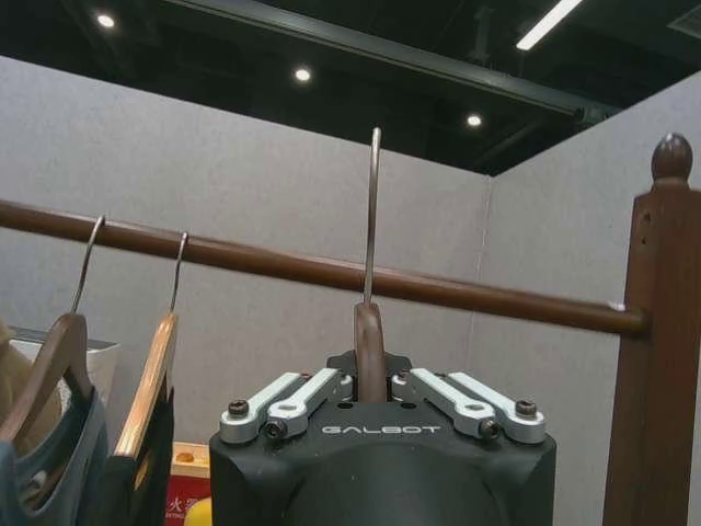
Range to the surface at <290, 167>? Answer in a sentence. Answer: As far as I can tell, the surface at <290, 167> is 96.7 centimetres from the camera.
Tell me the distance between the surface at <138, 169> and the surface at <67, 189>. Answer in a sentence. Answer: The distance separating the surface at <138, 169> and the surface at <67, 189> is roughly 14.7 centimetres.
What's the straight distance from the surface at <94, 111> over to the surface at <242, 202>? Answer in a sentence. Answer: The actual distance between the surface at <94, 111> and the surface at <242, 202> is close to 36.2 centimetres.
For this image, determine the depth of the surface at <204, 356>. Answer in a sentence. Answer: The depth of the surface at <204, 356> is 91.9 centimetres.
